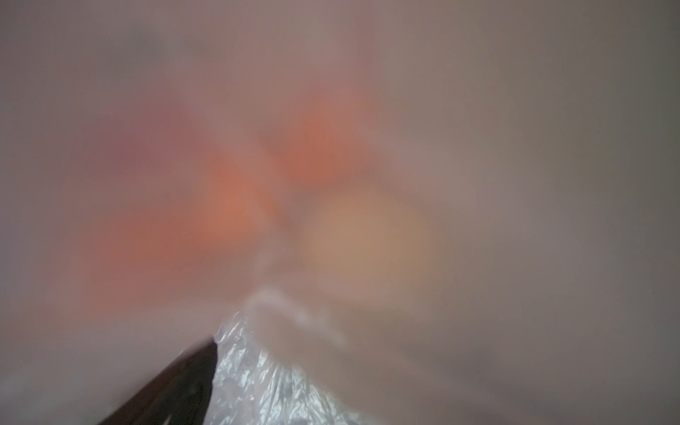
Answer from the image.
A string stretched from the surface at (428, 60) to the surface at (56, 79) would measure 379 millimetres.
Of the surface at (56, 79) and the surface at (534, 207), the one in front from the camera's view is the surface at (534, 207).
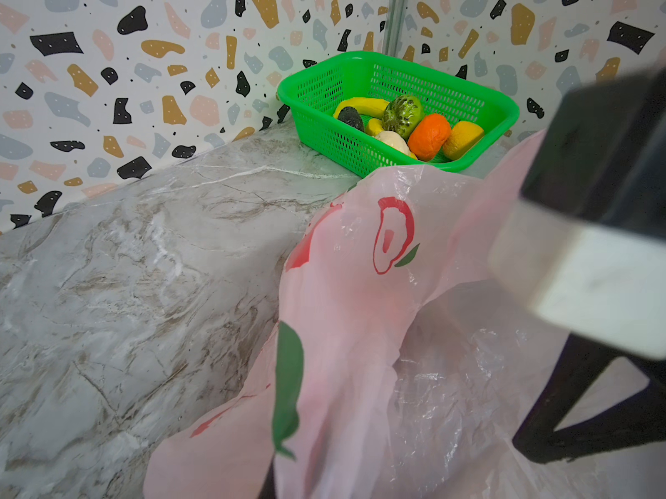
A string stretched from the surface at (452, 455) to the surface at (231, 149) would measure 564 millimetres.
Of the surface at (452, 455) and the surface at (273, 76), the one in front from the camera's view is the surface at (452, 455).
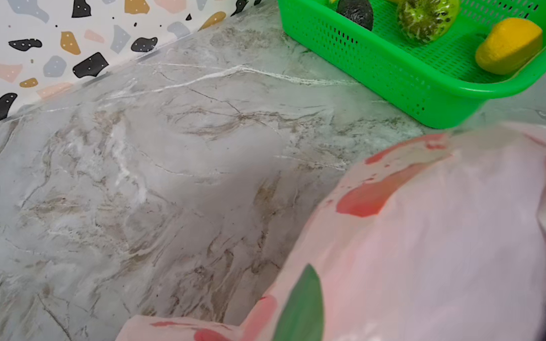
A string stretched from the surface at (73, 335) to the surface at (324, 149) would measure 346 millimetres.
